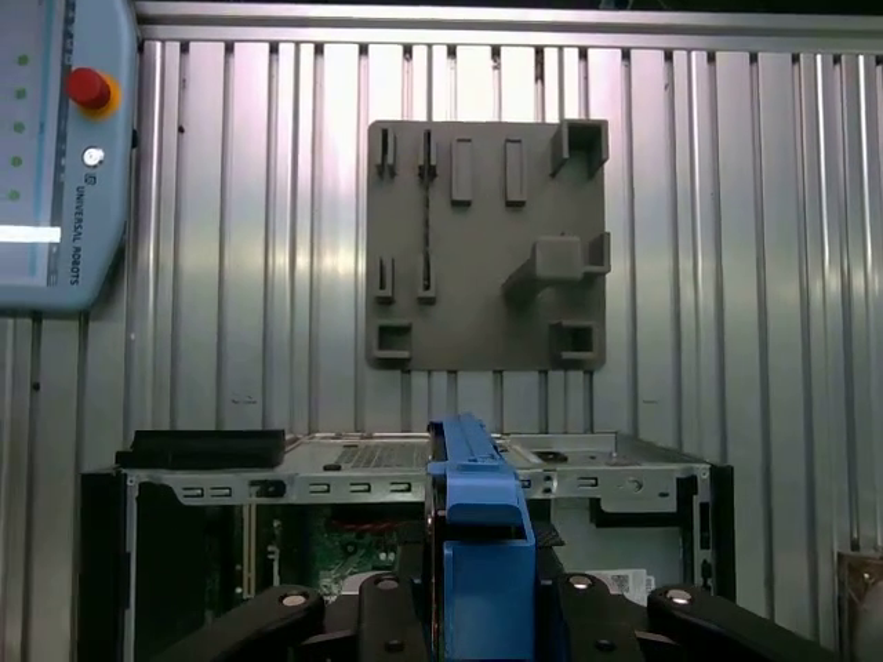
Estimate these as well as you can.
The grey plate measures 20.3 cm across.
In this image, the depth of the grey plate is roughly 47.5 cm.
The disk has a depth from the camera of 14.6 cm.
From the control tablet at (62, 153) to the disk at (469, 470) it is 47.0 cm.
